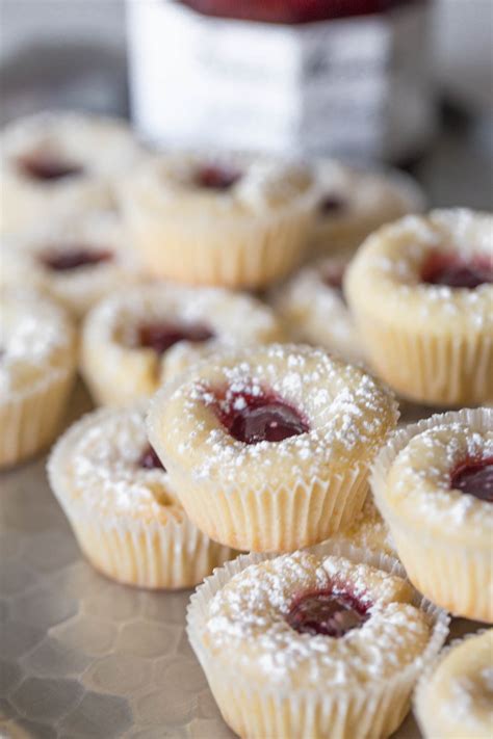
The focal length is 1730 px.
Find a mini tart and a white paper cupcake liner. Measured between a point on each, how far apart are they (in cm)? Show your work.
Mini tart: at (270, 444), depth ≈ 33.7 cm
White paper cupcake liner: at (275, 509), depth ≈ 33.7 cm
Offset in the image plane ≈ 1.3 cm
Depth offset = 33.7 − 33.7 = 0.0 cm
Distance = √(offset in the image plane² + depth offset²) = √(1.3² + 0.0²) = 1.3 cm
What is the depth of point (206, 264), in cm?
45.9
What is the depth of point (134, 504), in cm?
37.3
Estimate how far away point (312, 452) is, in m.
0.334
